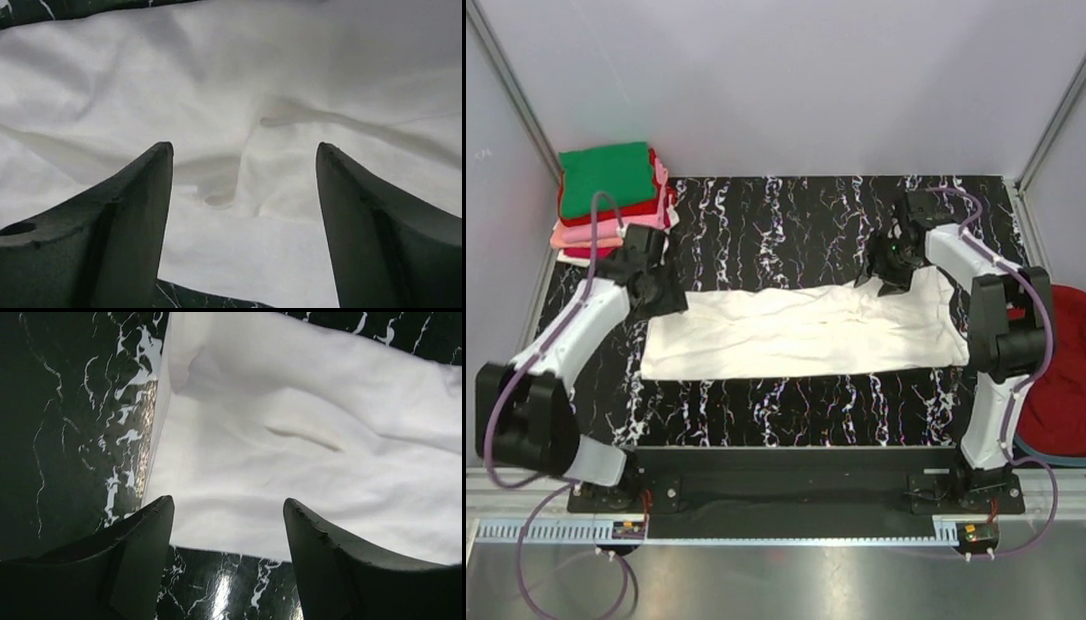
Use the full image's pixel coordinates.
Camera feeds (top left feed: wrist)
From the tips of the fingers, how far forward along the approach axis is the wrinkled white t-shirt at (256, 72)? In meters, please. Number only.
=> 0.034
